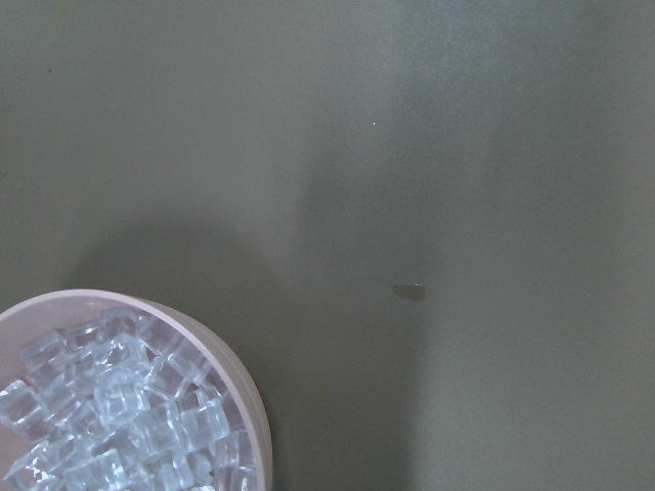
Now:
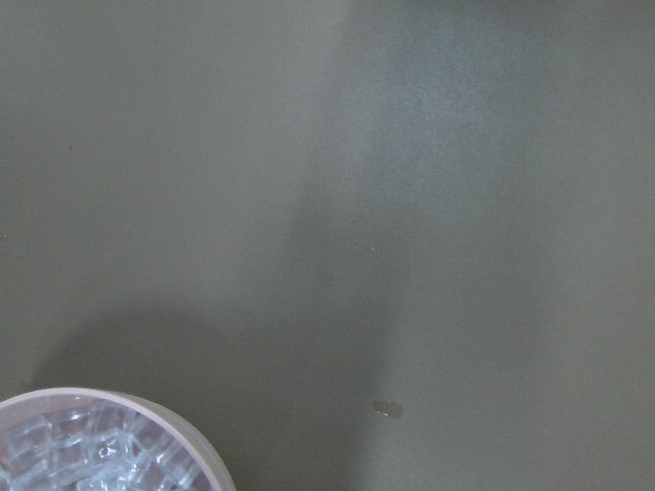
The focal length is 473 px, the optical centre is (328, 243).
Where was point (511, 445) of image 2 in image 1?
[549, 315]
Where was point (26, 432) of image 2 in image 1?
[42, 349]
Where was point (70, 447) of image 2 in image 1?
[85, 358]
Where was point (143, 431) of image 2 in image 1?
[155, 334]
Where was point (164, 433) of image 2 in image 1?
[174, 333]
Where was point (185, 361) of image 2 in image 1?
[195, 270]
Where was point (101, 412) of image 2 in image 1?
[111, 322]
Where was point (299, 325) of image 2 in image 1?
[305, 218]
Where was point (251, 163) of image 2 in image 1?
[232, 52]
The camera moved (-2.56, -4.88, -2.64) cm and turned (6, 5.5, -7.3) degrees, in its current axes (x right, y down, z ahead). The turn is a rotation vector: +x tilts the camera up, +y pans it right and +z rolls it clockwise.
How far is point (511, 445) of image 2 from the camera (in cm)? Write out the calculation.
Match in image 1: (549, 315)
Lens distortion: small
With the camera's turn undone = (549, 315) rotated by (-6, -5.5, 7.3) degrees = (487, 387)
Parallax in y = 387 - 445 = -58 px
Pixels from centre = 387 - 243 = 144 px
Depth = (focal length × move down - pixels from centre × move ahead) / parallax = (473 × (-4.88) - 144 × (-2.64)) / (-58) = (-2308.24 - (-380.16)) / (-58) = -1928.08 / (-58) = 33.2 cm
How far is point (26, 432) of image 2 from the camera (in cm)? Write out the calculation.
Match in image 1: (42, 349)
Lens distortion: small
With the camera's turn undone = (42, 349) rotated by (-6, -5.5, 7.3) degrees = (-49, 367)
Parallax in x = -49 - 26 = -75 px
Pixels from centre = -49 - 328 = -377 px
Depth = (focal length × move right - pixels from centre × move ahead) / parallax = (473 × (-2.56) - (-377) × (-2.64)) / (-75) = (-1210.88 - 995.28) / (-75) = -2206.16 / (-75) = 29.4 cm
